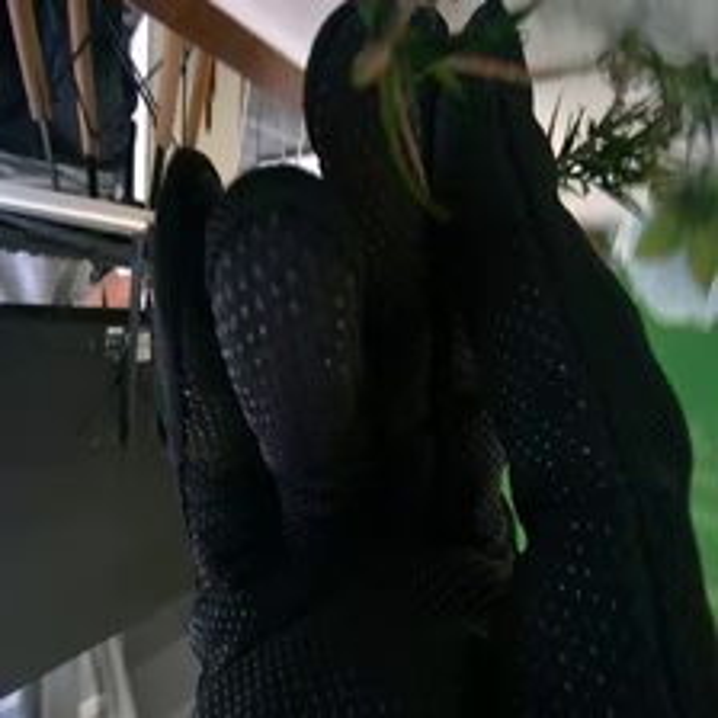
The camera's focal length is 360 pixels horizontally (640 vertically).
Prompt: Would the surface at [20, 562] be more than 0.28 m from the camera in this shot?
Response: Yes

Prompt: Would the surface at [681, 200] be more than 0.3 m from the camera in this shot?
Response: No

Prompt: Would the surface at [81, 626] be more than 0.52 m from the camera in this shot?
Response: Yes

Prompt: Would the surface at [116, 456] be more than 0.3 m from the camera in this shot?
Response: Yes

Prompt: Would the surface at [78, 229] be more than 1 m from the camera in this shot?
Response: No

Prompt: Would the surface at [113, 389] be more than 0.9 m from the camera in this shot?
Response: No

